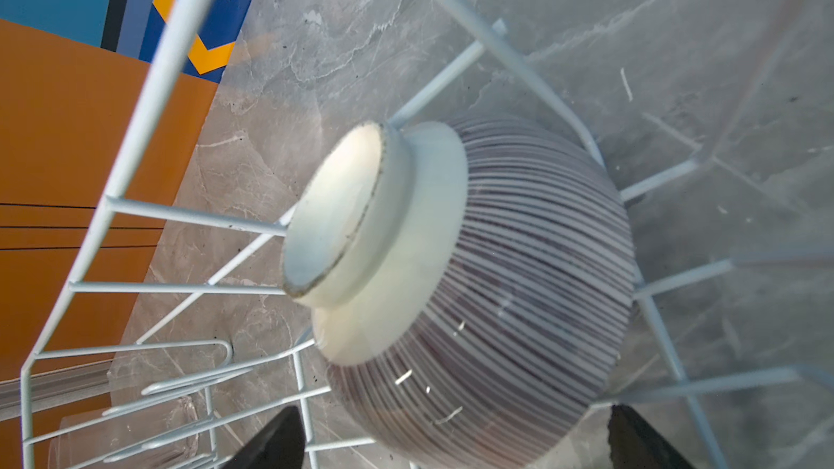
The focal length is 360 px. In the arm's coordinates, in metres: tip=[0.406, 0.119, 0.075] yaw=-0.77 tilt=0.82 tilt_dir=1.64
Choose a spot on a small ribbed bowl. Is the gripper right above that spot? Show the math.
Small ribbed bowl: at (497, 298)
Where the gripper would land: (451, 424)
Error right in the image ≈ 0.020 m
Error up in the image ≈ 0.034 m
Image right, in the arm's axes = (cos(yaw), sin(yaw)) = (cos(-0.77), sin(-0.77)) = (0.718, -0.696)
Image up, in the arm's axes = (-sin(yaw), cos(yaw)) = (0.696, 0.718)
Move = error right × image right + error up × image up = 0.020 × (0.718, -0.696) + 0.034 × (0.696, 0.718) = (0.038, 0.010) m
Target = tip + move = (0.406, 0.119) + (0.038, 0.010) = (0.444, 0.129) m
Distance to move = √(0.038² + 0.010²) = 0.039 m
Lined up (within 0.02 m)? 0.039 ≥ 0.02, so no
